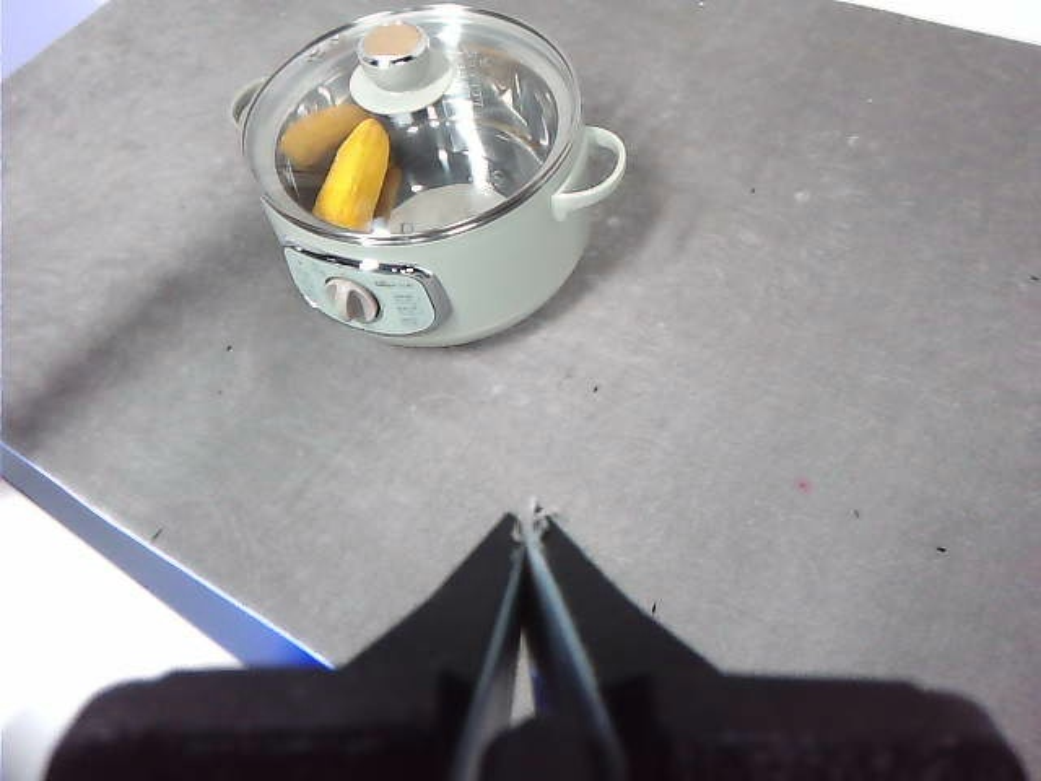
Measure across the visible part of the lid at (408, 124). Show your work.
True size: about 23.4 cm
Edges: (247, 157), (579, 91)
Apparent size = sqrt((579 - 247)^2 + (157 - 91)^2) = 338 px
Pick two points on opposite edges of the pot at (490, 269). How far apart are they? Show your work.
True size: about 23.9 cm
Edges: (288, 267), (574, 76)
Apparent size = sqrt((574 - 288)^2 + (267 - 76)^2) = 344 px
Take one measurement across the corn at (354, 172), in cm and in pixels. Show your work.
True size: about 4.2 cm
Edges: (333, 163), (385, 185)
Apparent size = sqrt((385 - 333)^2 + (185 - 163)^2) = 56 px
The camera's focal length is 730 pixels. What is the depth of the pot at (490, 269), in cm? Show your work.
Distance = focal length * true size / apparent size = 730 * 23.9 / 344 = 50.7 cm
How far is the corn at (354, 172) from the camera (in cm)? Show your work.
Distance = focal length * true size / apparent size = 730 * 4.2 / 56 = 54.8 cm
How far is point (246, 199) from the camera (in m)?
0.67
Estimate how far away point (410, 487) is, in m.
0.52
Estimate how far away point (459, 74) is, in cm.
55.9
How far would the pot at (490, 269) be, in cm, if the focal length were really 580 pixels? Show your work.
Distance = focal length * true size / apparent size = 580 * 23.9 / 344 = 40.3 cm
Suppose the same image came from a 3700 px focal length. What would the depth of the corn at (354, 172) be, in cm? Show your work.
Distance = focal length * true size / apparent size = 3700 * 4.2 / 56 = 277.5 cm
